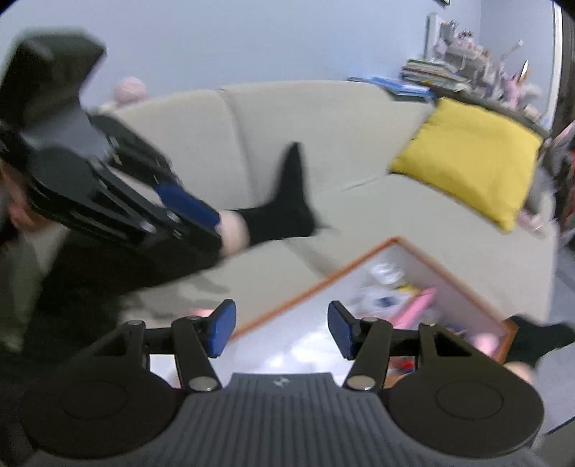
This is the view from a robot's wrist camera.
Pixel (385, 154) — depth? Tell me briefly.
Pixel (385, 154) is at a depth of 770 mm.

Give me the range from the camera to pixel (387, 214). Tell me briefly.
Pixel (387, 214) lies at roughly 586 mm from the camera.

hey which is further back, pixel (483, 348) or pixel (474, 234)
Tell me briefly.
Of pixel (483, 348) and pixel (474, 234), the one with the larger depth is pixel (474, 234).

From pixel (474, 234), how far is pixel (483, 348)? Tell me briefly.
Measured in 3D, the distance from pixel (474, 234) to pixel (483, 348) is 405 mm.

